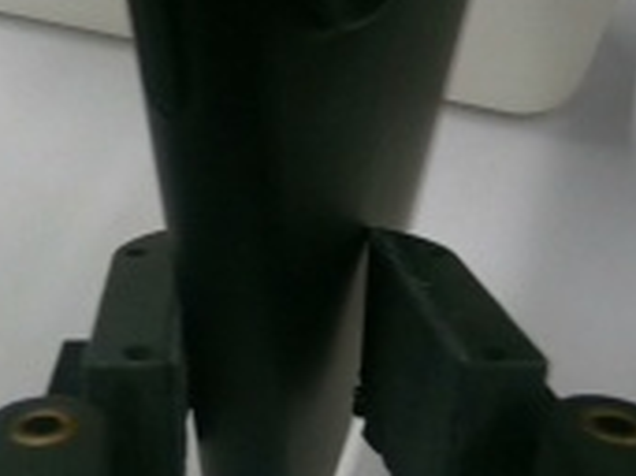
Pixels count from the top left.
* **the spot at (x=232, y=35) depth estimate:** 6.5 cm
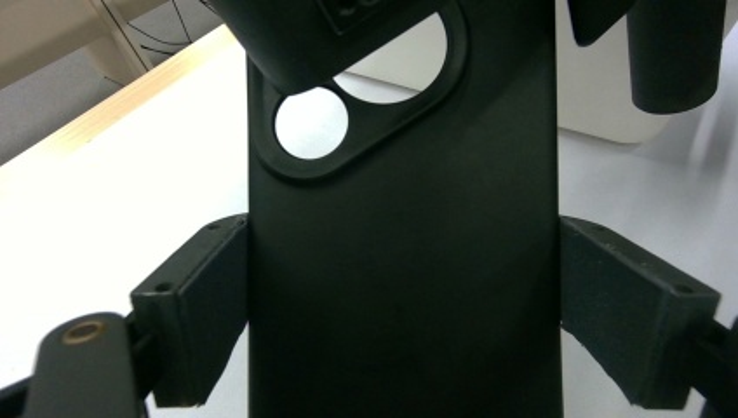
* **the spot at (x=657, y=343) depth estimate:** 6.2 cm
